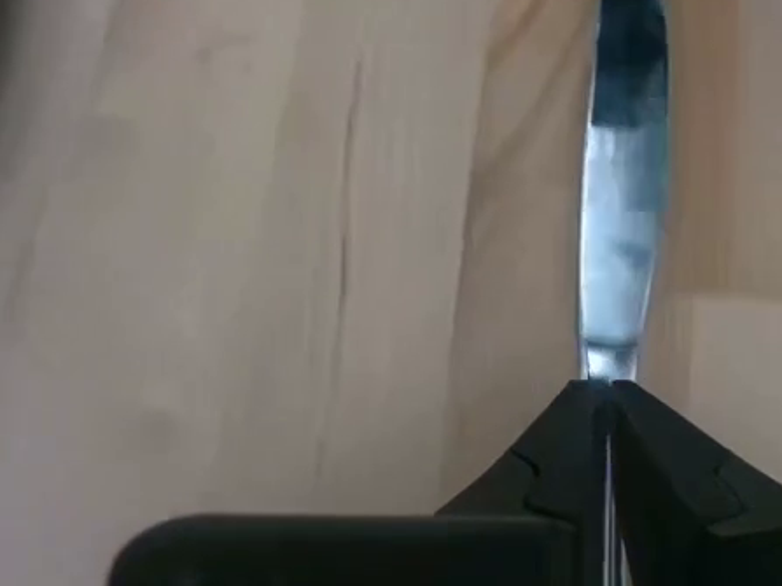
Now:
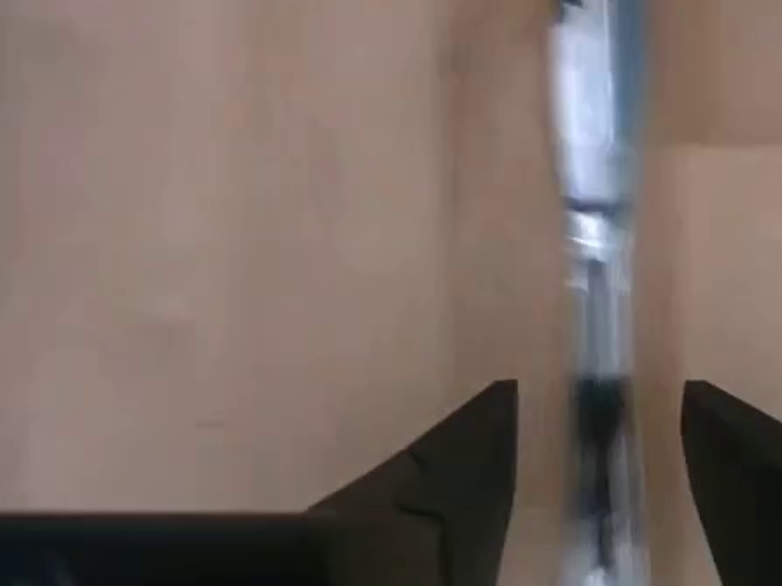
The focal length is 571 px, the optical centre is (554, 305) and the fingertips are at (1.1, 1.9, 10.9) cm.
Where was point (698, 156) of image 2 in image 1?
[708, 305]
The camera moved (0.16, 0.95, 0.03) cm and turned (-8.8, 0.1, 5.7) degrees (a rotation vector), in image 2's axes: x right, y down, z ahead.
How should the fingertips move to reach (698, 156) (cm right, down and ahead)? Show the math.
Match in image 1: (708, 305)
Lens distortion: small
Without the rotation = (708, 305) rotated by (8.8, -0.1, -5.7) degrees = (704, 201)
Shift in y = 201 − 156 = 45 px
Pixels from centre = 201 − 305 = -104 px
Depth = (focal length × move down − pixels from centre × move ahead) ÷ shift = (571 × 0.95 − (-104) × 0.03) ÷ 45 = (542.45 − (-3.12)) ÷ 45 = 545.57 ÷ 45 = 12.1 cm
Right of the camera = (x − centre x) × depth ÷ focal length = (698 − 554) × 12.1 ÷ 571 = 3.1 cm
Down from the camera = (y − centre y) × depth ÷ focal length = (156 − 305) × 12.1 ÷ 571 = -3.2 cm
From the fingertips = (right, down, depth) − fingertips = (3.1, -3.2, 12.1) − (1.1, 1.9, 10.9) = (2.0, -5.1, 1.2) cm
Between the fingers? no
